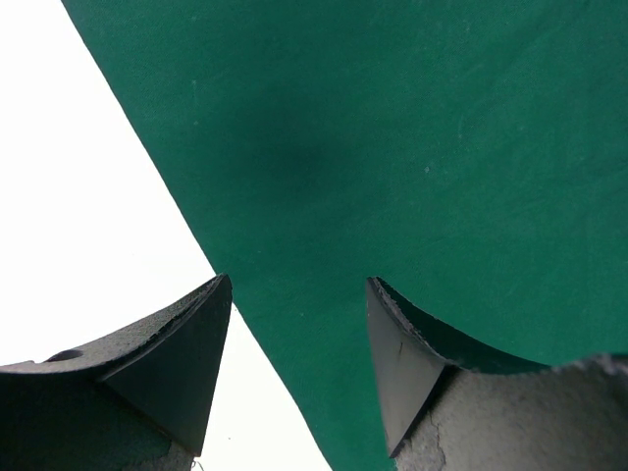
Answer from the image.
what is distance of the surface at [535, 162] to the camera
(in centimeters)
around 21.1 centimeters
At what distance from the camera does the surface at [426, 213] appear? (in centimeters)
around 21.9 centimeters
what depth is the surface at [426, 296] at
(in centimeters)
around 24.2 centimeters
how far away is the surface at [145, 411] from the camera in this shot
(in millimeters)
around 75 millimeters
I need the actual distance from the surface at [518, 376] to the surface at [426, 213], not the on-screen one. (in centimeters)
around 18.5 centimeters
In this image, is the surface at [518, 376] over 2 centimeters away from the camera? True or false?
true
